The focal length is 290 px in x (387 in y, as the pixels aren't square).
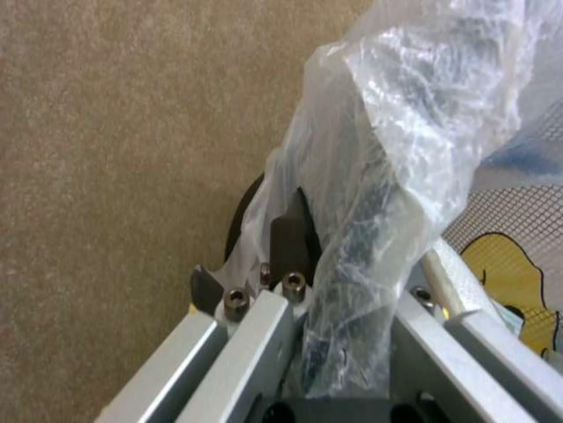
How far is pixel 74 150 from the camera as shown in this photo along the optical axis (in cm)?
33.6

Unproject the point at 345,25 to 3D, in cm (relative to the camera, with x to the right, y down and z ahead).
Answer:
(12.4, -26.3, 54.0)

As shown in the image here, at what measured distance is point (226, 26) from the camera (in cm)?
44.5

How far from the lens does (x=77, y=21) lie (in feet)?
1.197

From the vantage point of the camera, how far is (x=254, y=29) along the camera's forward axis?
0.464 metres

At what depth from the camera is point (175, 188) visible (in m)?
0.373

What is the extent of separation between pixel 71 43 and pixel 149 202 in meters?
0.179

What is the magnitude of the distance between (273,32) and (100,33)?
0.252m

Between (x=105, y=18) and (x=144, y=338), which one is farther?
(x=105, y=18)

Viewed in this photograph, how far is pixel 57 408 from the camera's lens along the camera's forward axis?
291 millimetres

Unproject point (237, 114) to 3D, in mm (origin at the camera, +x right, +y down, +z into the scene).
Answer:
(-62, -108, 426)

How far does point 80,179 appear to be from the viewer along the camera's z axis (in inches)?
13.11

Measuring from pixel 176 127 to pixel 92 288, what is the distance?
0.179m

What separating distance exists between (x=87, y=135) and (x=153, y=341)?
0.201 m

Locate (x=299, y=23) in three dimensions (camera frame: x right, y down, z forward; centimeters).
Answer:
(3.5, -24.7, 50.2)

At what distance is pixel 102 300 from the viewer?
32.2 cm

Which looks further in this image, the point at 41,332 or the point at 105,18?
the point at 105,18

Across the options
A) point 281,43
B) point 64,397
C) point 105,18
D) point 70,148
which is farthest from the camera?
point 281,43

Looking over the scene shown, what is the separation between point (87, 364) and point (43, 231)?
119 mm

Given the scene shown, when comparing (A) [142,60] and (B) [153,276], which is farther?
(A) [142,60]

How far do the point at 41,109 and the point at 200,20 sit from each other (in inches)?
8.86

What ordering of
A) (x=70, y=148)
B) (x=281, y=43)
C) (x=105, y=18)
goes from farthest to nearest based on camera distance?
1. (x=281, y=43)
2. (x=105, y=18)
3. (x=70, y=148)

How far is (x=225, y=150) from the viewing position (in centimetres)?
40.9
